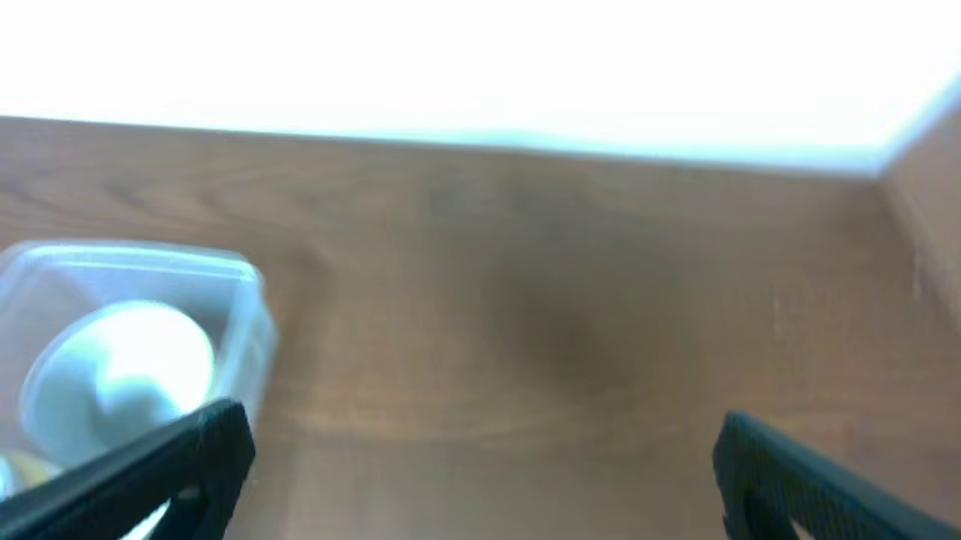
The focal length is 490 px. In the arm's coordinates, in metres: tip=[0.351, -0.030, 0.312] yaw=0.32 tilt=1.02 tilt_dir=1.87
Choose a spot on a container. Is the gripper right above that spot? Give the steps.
Container: at (248, 293)
Spot straight below the gripper: below the image
Error right in the image ≈ -0.166 m
Error up in the image ≈ 0.164 m
Image right, in the arm's axes = (cos(yaw), sin(yaw)) = (cos(0.32), sin(0.32)) = (0.949, 0.315)
Image up, in the arm's axes = (-sin(yaw), cos(yaw)) = (-0.315, 0.949)
Move = error right × image right + error up × image up = -0.166 × (0.949, 0.315) + 0.164 × (-0.315, 0.949) = (-0.209, 0.103) m
Target = tip + move = (0.351, -0.030) + (-0.209, 0.103) = (0.142, 0.073) m
Length of the move = √((-0.209)² + 0.103²) = 0.233 m
Lined up (within 0.02 m)? 0.233 ≥ 0.02, so no
